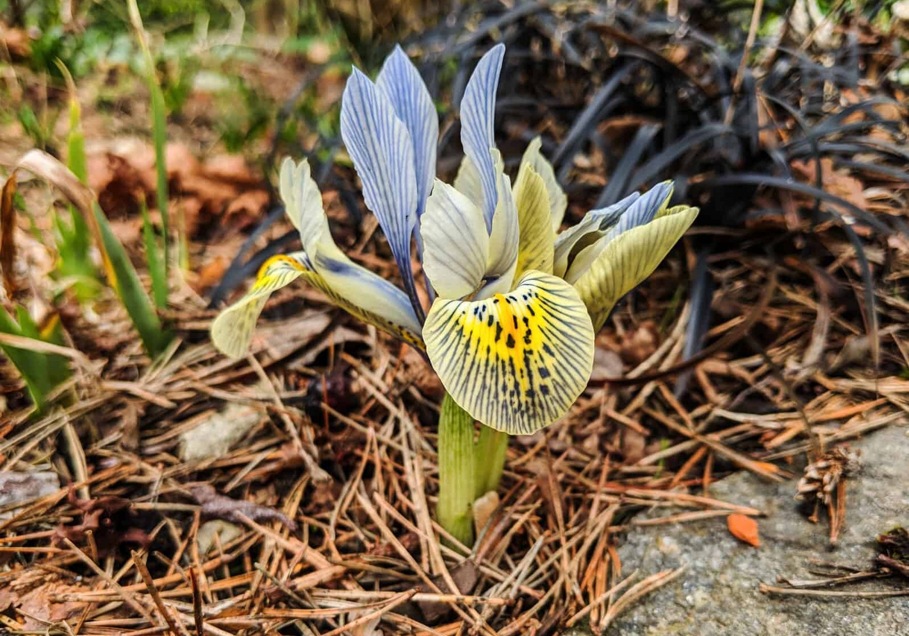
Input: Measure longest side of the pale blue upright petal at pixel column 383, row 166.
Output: Roughly 1.4 in.
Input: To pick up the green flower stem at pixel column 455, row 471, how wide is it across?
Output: Roughly 0.2 in.
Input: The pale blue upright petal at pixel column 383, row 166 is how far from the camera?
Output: Roughly 4.7 in.
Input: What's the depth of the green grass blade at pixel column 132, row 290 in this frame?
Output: Roughly 6.5 in.
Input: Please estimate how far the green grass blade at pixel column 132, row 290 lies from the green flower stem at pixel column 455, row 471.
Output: Roughly 3.1 in.
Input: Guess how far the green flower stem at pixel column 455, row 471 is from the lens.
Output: Roughly 5.2 in.
